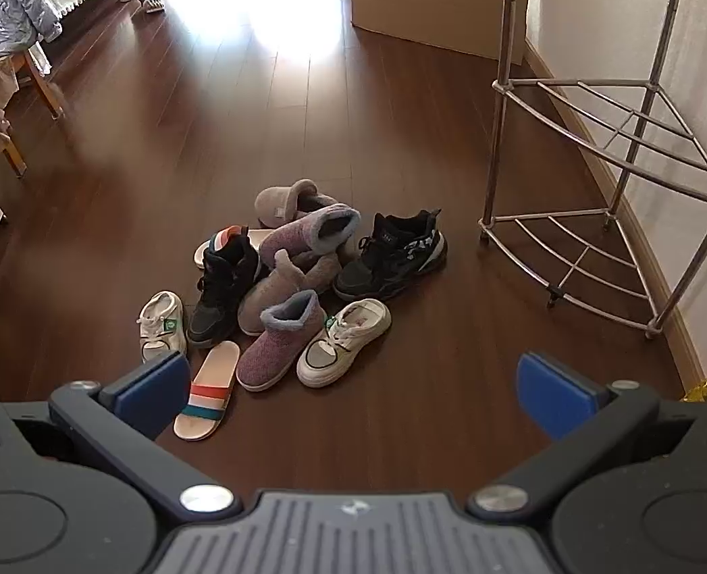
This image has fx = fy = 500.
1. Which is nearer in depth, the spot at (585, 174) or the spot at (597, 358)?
The spot at (597, 358).
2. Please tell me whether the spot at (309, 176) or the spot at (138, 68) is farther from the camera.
The spot at (138, 68).
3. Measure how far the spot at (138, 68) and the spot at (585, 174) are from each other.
6.3 feet.
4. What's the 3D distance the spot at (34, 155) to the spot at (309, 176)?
4.0 feet.
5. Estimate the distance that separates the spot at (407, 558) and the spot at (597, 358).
3.6 feet.
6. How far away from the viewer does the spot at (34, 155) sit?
5.5 feet.
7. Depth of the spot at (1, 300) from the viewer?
4.1 feet.
